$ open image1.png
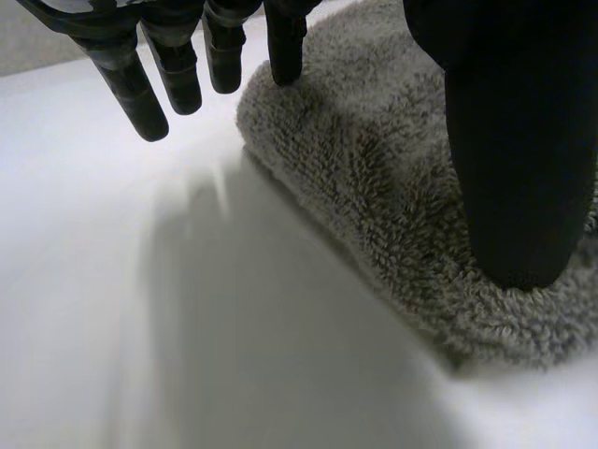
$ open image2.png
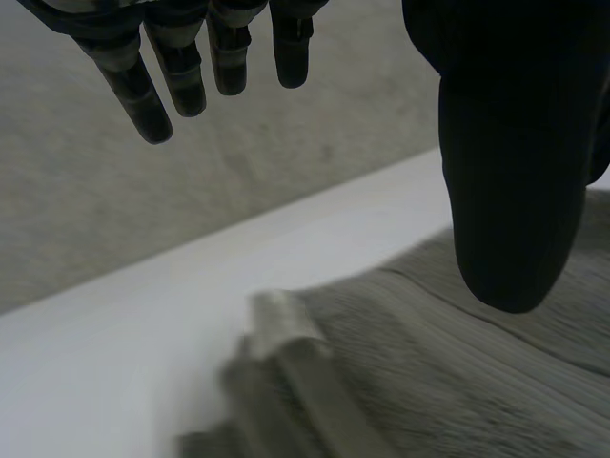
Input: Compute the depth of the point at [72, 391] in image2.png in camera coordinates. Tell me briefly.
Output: The depth is 30.7 cm.
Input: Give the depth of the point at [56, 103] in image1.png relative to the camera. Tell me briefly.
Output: It's about 41.6 cm away.
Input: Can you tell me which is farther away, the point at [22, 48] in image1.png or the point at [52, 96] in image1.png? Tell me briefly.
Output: The point at [22, 48] in image1.png is further.
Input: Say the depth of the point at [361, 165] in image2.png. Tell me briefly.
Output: About 78.5 cm from the camera.
